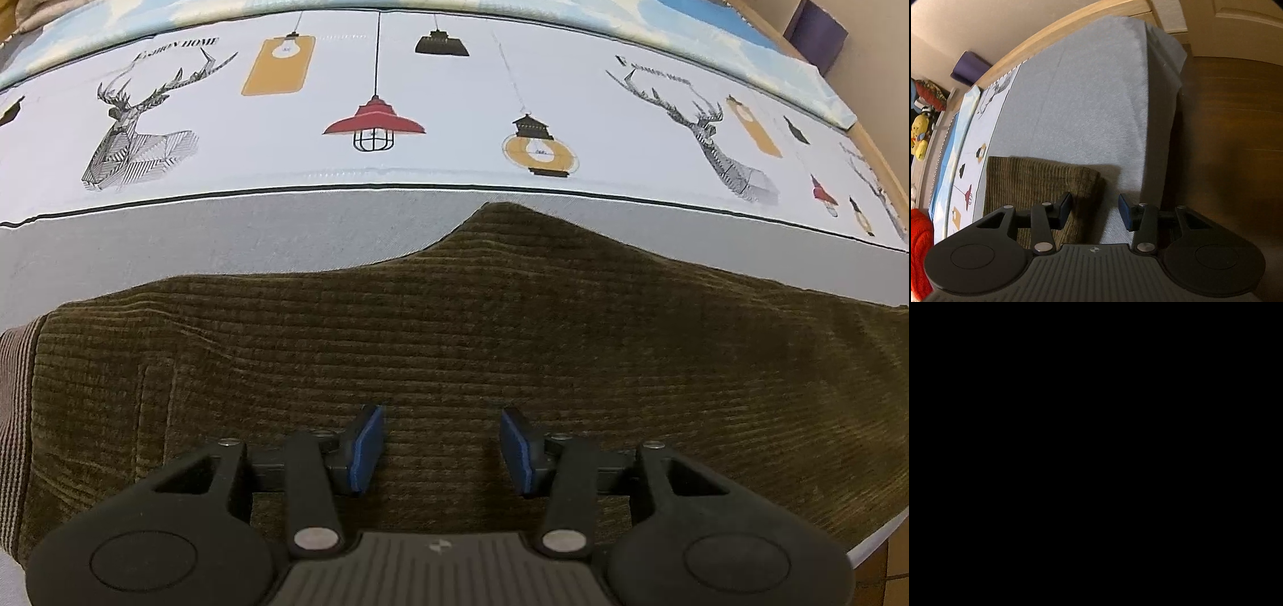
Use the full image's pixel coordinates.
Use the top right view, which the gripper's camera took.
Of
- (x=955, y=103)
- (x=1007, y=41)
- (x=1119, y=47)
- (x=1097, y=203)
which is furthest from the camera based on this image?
(x=955, y=103)

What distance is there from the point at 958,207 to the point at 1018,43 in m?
0.82

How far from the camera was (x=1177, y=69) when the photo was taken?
256 mm

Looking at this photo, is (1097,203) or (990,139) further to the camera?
(990,139)

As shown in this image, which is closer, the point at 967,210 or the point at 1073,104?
the point at 1073,104

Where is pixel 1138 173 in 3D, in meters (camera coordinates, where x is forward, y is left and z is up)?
(0.148, -0.036, -0.013)

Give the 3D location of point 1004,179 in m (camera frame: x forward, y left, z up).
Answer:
(0.218, 0.131, -0.030)

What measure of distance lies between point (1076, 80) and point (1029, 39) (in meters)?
0.31

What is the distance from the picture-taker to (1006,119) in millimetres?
332

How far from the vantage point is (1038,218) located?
7.9cm

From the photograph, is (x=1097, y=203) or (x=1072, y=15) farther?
(x=1072, y=15)

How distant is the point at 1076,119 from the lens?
0.683 ft

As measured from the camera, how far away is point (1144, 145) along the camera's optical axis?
0.502 feet

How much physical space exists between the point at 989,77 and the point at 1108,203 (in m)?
0.63

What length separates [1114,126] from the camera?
0.577ft

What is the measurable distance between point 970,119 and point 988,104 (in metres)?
0.17

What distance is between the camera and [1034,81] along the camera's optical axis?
31.5 centimetres

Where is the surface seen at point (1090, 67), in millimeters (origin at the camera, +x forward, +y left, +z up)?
(228, 9, 131)

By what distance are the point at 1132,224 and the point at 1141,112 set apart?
114 millimetres

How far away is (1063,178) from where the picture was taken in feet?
0.56

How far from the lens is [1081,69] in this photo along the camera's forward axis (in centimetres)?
23.9

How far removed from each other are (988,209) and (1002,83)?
40.1 cm

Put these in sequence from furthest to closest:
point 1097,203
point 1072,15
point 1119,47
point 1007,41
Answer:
point 1007,41 → point 1072,15 → point 1119,47 → point 1097,203
